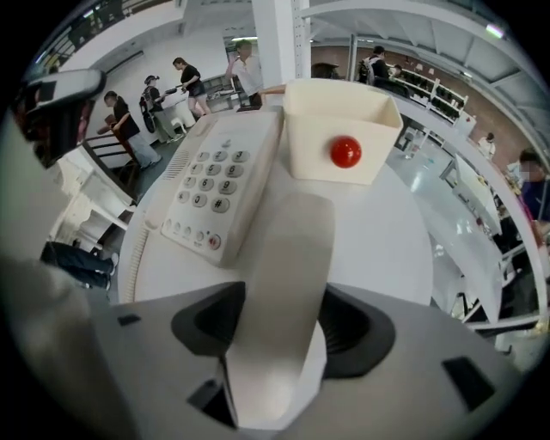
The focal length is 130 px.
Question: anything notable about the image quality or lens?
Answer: fisheye distortion, dark corners

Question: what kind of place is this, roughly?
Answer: a busy indoor workspace

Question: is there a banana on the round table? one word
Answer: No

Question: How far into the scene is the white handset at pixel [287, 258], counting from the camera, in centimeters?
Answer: around 9.4 centimeters

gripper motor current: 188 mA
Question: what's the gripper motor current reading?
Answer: 188 mA

